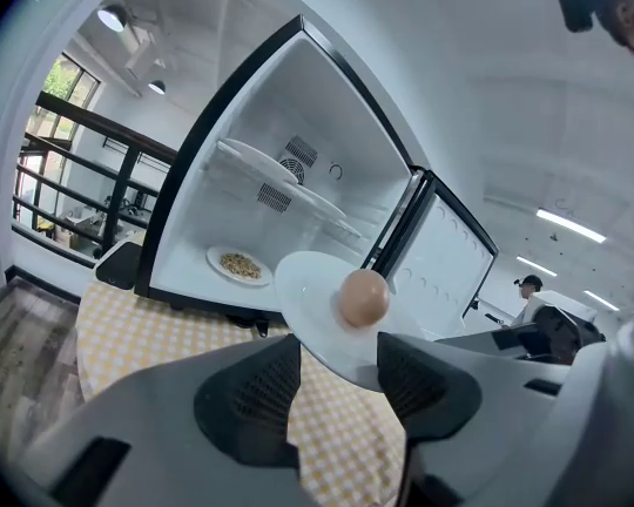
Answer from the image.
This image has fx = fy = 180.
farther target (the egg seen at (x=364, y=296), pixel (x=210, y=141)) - Pixel (x=210, y=141)
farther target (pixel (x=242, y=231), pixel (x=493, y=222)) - Pixel (x=493, y=222)
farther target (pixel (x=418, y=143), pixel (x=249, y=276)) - Pixel (x=418, y=143)
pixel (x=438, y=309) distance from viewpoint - 43.8 centimeters
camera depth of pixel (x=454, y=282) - 42.6 centimeters
